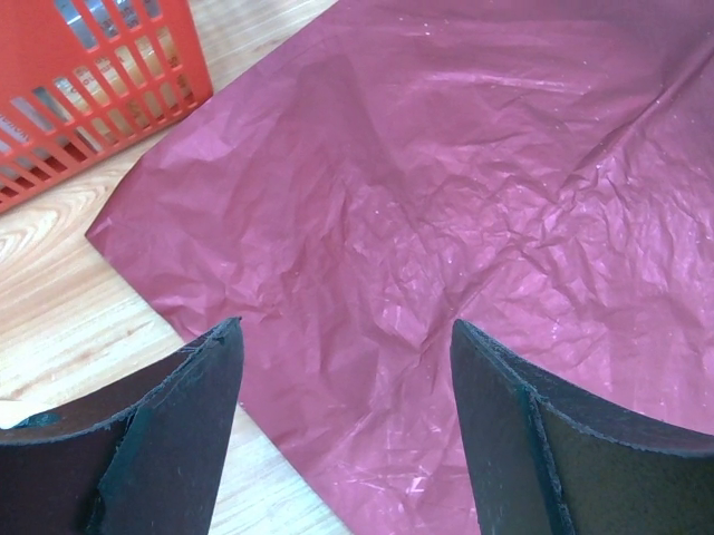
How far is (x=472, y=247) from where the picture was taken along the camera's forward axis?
38.0cm

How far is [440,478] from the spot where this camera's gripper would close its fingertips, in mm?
228

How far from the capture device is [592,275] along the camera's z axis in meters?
0.37

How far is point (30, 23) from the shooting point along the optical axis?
25.8 cm

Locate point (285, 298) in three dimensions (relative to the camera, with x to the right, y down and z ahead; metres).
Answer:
(-0.056, 0.024, 0.373)

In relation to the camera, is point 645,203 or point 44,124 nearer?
point 44,124

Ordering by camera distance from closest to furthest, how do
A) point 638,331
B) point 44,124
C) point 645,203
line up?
point 44,124 → point 638,331 → point 645,203

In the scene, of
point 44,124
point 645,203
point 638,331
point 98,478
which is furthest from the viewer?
point 645,203

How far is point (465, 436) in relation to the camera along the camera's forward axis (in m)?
0.13

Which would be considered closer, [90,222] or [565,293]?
[565,293]

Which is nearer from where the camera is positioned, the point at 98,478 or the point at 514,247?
the point at 98,478

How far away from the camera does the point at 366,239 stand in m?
0.38

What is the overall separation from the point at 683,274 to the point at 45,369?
49.3 cm

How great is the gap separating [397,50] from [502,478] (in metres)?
0.41

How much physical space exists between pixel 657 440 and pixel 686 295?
0.36 meters

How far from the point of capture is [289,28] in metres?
0.45

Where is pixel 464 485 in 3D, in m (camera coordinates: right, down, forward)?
(0.074, 0.149, 0.328)

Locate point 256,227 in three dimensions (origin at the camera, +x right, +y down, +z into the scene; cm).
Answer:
(-8.1, -3.2, 38.4)

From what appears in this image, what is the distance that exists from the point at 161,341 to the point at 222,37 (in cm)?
28.3

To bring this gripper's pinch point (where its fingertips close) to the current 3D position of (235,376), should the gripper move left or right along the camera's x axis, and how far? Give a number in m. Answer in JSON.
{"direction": "left", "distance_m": 0.032}

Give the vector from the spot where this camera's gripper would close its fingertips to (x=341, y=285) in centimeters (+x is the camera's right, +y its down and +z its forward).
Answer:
(-0.8, -0.5, 22.4)

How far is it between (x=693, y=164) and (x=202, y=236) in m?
0.40

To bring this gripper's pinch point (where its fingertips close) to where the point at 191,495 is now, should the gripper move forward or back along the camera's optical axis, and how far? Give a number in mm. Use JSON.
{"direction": "back", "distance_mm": 51}

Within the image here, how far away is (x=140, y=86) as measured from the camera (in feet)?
1.12

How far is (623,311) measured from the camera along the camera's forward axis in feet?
1.19

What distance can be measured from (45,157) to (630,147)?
18.28 inches

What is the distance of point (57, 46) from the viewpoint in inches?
10.96
